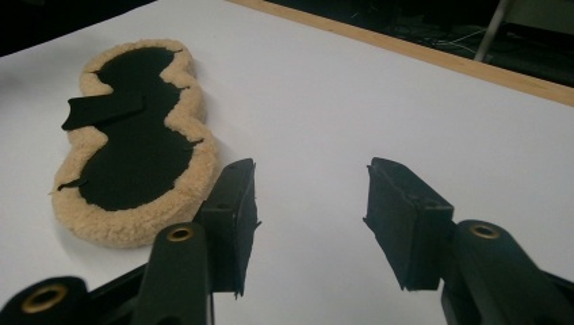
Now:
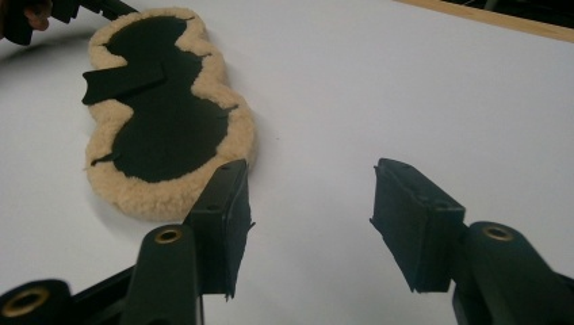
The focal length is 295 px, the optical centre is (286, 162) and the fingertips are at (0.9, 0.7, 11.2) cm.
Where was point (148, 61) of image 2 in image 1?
[131, 91]
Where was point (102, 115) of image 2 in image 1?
[77, 141]
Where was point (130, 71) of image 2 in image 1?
[112, 99]
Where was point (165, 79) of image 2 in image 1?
[143, 109]
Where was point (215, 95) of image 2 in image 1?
[185, 128]
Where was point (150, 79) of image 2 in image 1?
[130, 108]
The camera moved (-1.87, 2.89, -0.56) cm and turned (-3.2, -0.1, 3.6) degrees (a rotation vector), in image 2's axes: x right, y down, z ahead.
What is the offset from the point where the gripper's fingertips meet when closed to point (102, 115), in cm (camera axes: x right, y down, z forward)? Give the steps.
In image 1: (77, 141)
Lens distortion: small
Without the rotation = (77, 141) rotated by (3.2, 0.1, -3.6) degrees = (75, 138)
Parallax in x = 75 − 102 = -27 px
Pixels from centre = 75 − 286 = -211 px
Depth = (focal length × move right − pixels from centre × move ahead) ÷ parallax = (295 × (-1.87) − (-211) × (-0.56)) ÷ (-27) = (-551.65 − 118.16) ÷ (-27) = -669.81 ÷ (-27) = 24.8 cm
Right of the camera = (x − centre x) × depth ÷ focal length = (102 − 286) × 24.8 ÷ 295 = -15.5 cm
Down from the camera = (y − centre y) × depth ÷ focal length = (115 − 162) × 24.8 ÷ 295 = -4.0 cm
Offset = (right, down, depth) − fingertips = (-15.5, -4.0, 24.8) − (0.9, 0.7, 11.2) = (-16.4, -4.7, 13.6) cm
Would the fingertips close on that exact spot? no
